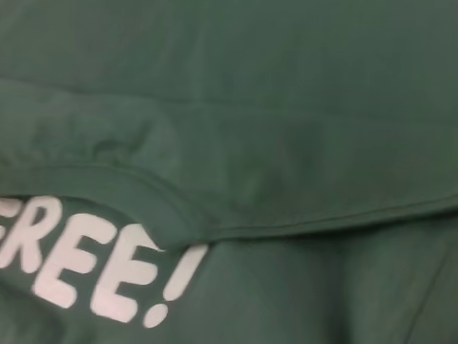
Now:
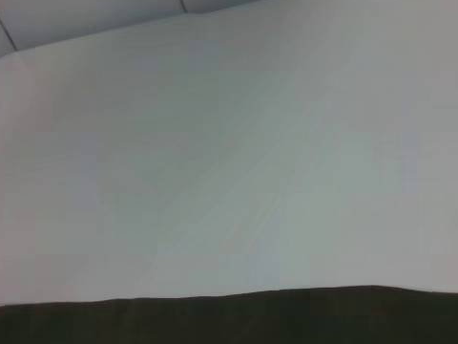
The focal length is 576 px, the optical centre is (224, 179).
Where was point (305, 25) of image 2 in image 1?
out of view
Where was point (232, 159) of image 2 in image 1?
out of view
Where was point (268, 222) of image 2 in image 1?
out of view
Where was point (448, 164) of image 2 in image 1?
out of view
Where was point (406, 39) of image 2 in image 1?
out of view
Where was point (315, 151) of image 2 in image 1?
out of view
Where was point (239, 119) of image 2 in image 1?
out of view
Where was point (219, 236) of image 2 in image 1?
out of view
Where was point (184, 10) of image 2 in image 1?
out of view
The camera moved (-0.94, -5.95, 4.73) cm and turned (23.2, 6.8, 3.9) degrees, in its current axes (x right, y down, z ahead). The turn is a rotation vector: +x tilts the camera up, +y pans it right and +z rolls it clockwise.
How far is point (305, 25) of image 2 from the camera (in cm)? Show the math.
Same point in image 1: out of view, so can't triangulate
Depth by eye ≈ 74.0 cm
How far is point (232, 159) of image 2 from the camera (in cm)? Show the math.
Same point in image 1: out of view, so can't triangulate
Depth by eye ≈ 53.4 cm
